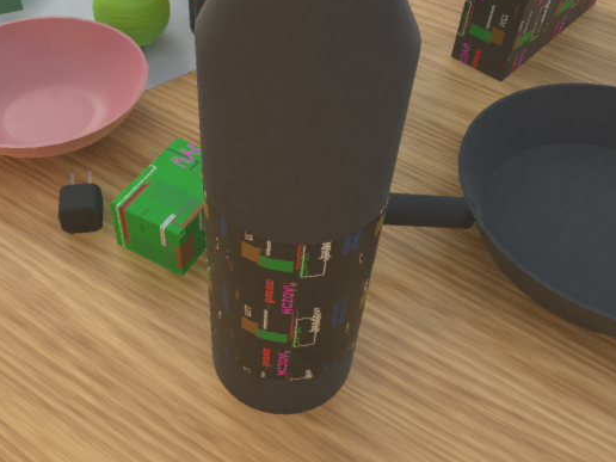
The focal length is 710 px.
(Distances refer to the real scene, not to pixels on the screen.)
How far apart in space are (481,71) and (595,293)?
0.831ft

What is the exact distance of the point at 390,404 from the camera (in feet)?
1.42

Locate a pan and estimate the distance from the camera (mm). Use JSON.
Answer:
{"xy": [610, 210], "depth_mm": 547}

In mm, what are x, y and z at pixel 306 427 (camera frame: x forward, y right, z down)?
(417, -1, 114)

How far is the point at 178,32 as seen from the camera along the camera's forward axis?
671 millimetres

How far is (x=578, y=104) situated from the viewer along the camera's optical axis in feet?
1.92

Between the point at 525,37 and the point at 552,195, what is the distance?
166 millimetres

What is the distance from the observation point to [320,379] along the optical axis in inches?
15.78

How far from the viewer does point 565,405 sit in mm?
440

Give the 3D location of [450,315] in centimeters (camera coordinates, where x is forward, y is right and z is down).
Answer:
(47.7, 9.4, 5.6)

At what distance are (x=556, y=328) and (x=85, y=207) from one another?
326 mm

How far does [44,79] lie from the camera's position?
60.2 centimetres

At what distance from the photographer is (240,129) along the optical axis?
0.27 meters

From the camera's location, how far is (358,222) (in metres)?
0.31
